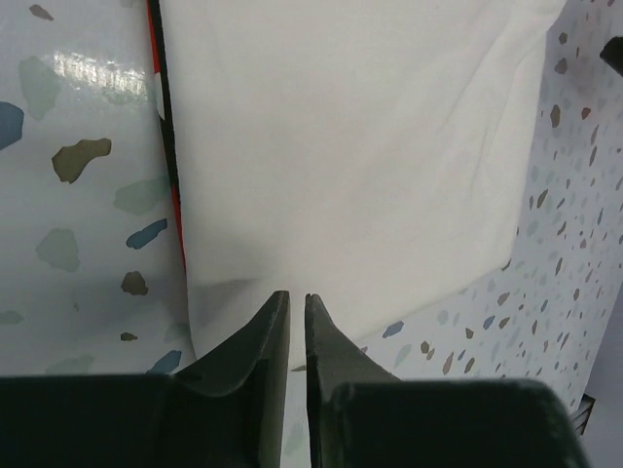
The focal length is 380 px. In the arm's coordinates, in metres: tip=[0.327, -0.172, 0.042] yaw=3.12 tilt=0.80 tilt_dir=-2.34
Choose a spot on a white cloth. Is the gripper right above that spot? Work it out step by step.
White cloth: at (353, 134)
Going straight down, the gripper lands at: (265, 279)
Error right in the image ≈ 0.046 m
Error up in the image ≈ 0.062 m
Image right, in the arm's axes = (cos(yaw), sin(yaw)) = (cos(3.12), sin(3.12)) = (-1.000, 0.022)
Image up, in the arm's axes = (-sin(yaw), cos(yaw)) = (-0.022, -1.000)
Move = error right * image right + error up * image up = 0.046 * (-1.000, 0.022) + 0.062 * (-0.022, -1.000) = (-0.047, -0.061) m
Target = tip + move = (0.327, -0.172) + (-0.047, -0.061) = (0.280, -0.233) m
Distance to move = sqrt((-0.047)^2 + (-0.061)^2) = 0.077 m
Lined up (within 0.02 m)? 0.077 >= 0.02, so no
